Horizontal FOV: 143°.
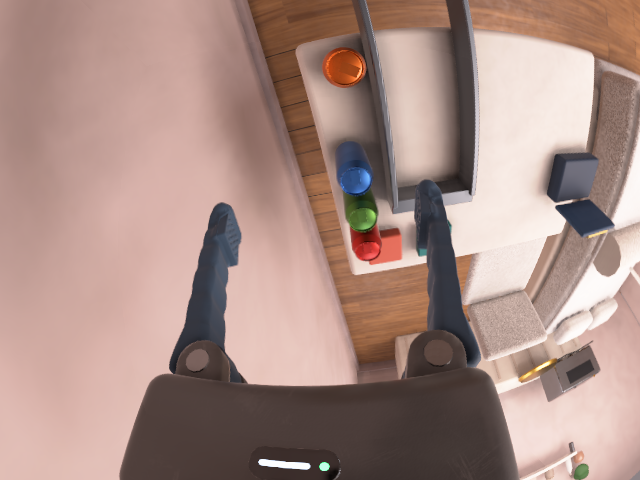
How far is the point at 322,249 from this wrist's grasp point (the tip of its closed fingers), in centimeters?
144.2

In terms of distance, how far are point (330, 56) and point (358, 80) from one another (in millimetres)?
46

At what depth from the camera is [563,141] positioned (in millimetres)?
380

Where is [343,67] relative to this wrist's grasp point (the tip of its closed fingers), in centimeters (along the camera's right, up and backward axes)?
(2.6, 18.7, -8.6)

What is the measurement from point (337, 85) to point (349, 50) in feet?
0.162

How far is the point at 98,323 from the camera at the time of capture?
0.205 metres

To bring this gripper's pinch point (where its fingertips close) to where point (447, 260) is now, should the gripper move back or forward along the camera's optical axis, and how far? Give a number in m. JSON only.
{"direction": "back", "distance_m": 0.076}

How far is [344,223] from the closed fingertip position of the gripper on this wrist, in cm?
38.6

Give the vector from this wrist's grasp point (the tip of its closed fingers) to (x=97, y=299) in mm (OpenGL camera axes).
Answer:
(-258, -90, -36)

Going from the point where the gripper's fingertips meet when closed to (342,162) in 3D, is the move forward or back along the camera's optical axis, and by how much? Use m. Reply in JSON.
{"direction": "forward", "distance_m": 0.193}

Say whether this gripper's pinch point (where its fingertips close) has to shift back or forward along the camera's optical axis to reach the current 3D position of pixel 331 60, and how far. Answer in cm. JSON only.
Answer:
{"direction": "forward", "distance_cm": 8.2}

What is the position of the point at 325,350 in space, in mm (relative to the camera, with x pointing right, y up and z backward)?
(31, -618, -1347)

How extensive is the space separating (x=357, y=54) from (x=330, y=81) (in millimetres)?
50

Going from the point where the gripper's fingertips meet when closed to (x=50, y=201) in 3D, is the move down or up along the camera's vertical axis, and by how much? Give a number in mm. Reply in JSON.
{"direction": "up", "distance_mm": 19}

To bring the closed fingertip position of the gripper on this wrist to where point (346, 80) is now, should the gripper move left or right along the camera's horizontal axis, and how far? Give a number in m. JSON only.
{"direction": "right", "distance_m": 0.030}

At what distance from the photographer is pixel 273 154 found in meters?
1.015

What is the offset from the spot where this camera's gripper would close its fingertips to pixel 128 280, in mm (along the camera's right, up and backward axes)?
(-251, -74, -91)

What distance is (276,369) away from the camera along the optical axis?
2.198 ft

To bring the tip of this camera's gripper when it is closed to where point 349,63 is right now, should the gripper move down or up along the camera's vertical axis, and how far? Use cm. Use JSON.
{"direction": "up", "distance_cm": 19.2}

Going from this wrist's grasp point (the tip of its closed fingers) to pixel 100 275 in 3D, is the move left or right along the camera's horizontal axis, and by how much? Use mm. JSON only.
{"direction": "left", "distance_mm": 261}
